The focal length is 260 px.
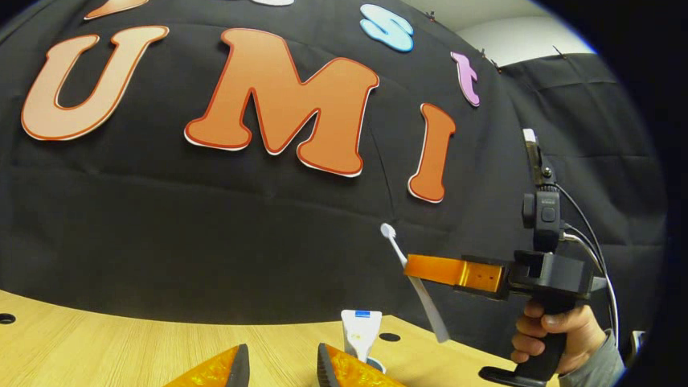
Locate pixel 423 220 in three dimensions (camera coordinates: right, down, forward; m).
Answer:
(0.221, 0.076, 0.681)

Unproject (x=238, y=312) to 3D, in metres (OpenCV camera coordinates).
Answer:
(-0.212, 0.279, 0.445)

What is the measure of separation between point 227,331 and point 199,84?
561mm

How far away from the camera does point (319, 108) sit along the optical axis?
20.15 inches

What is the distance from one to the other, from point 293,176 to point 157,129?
27.4cm

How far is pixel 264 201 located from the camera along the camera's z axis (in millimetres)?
463

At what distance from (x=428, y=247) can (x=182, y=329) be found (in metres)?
0.660

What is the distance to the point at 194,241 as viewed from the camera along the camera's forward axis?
1.287 feet

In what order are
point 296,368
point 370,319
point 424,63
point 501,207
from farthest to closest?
1. point 501,207
2. point 424,63
3. point 296,368
4. point 370,319

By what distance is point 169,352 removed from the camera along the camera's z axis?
0.893 ft

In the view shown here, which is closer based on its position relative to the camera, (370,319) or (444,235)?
(370,319)

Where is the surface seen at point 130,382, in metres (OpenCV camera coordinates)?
(-0.267, 0.276, 0.156)

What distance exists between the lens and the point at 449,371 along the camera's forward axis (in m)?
0.382

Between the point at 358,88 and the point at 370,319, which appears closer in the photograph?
the point at 370,319

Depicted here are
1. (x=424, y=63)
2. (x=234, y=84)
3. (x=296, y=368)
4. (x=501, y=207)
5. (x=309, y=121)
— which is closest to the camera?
(x=296, y=368)

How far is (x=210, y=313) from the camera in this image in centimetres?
41.2

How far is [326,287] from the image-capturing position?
556 millimetres

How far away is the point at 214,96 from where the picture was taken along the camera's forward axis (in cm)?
39.3

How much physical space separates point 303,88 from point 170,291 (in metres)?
0.531

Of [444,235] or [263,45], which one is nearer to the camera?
[263,45]

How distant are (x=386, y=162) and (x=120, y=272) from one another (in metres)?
0.632

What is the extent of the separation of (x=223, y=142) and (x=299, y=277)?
13.81 inches

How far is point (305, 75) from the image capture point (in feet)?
1.613
